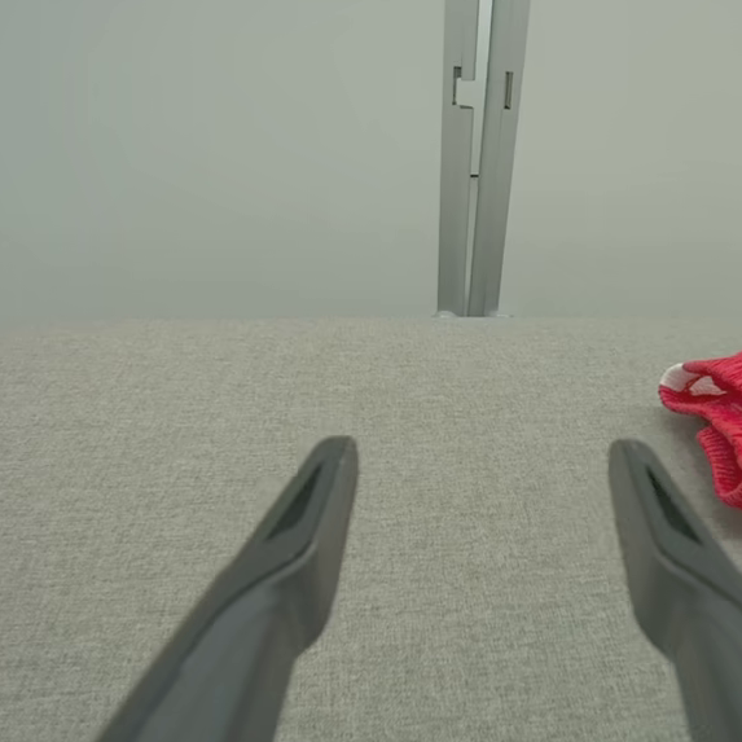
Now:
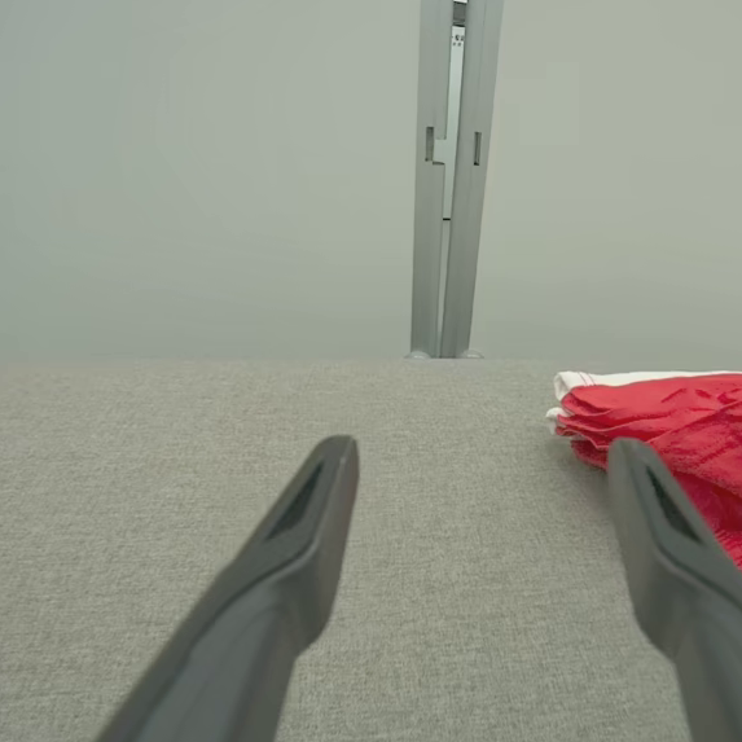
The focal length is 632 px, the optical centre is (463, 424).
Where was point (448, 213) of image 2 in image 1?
[476, 168]
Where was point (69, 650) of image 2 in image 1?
[74, 644]
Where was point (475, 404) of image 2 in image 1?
[514, 367]
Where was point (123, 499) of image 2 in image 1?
[134, 472]
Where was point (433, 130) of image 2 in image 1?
[460, 70]
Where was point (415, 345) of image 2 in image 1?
[441, 305]
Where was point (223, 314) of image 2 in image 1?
[241, 273]
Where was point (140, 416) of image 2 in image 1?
[153, 381]
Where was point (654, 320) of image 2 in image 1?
[695, 277]
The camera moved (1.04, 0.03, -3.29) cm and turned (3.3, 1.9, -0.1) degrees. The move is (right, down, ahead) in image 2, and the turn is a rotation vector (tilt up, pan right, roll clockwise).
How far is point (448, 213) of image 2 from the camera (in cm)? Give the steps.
Same point in image 1: (476, 168)
Lens distortion: small
Corrected for the turn = (476, 168) rotated by (-3.3, -1.9, 0.1) degrees = (455, 209)
Disparity in x = 455 − 448 = 7 px, too small to triangulate
Depth by eye ≈ 73.2 cm
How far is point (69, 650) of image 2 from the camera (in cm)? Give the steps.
Same point in image 1: (74, 644)
Lens distortion: too large to triangulate
Depth by eye ≈ 23.1 cm
